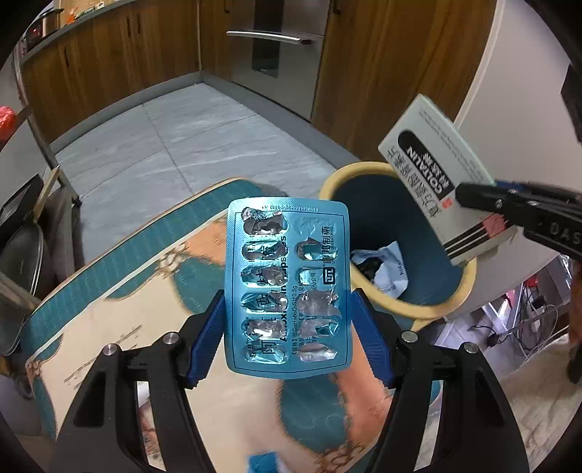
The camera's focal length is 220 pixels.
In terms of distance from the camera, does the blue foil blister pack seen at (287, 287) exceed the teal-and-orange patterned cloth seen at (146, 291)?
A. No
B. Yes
A.
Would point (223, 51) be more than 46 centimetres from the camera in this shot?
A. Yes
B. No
A.
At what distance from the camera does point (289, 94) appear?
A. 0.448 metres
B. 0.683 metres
B.
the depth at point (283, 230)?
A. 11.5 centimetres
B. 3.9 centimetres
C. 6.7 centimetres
A.
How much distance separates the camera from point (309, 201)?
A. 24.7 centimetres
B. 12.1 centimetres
B.
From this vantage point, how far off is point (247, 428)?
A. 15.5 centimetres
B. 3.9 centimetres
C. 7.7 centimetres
A.
